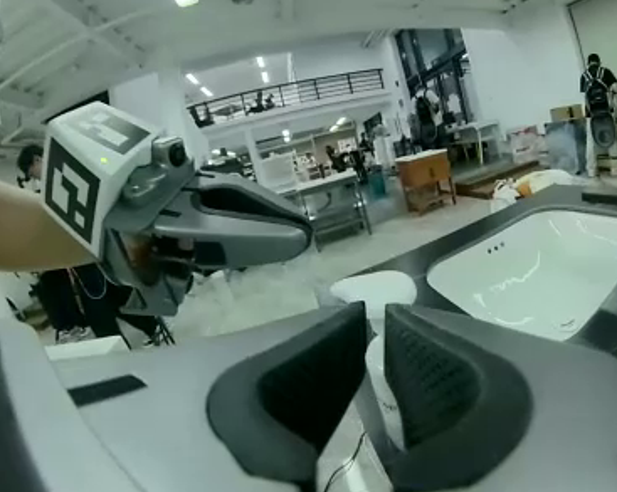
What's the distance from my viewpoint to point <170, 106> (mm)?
2793
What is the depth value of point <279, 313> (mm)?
2309
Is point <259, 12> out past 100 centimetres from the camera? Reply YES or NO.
YES
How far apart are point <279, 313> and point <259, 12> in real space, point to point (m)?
3.355
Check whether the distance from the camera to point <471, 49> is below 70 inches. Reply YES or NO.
NO
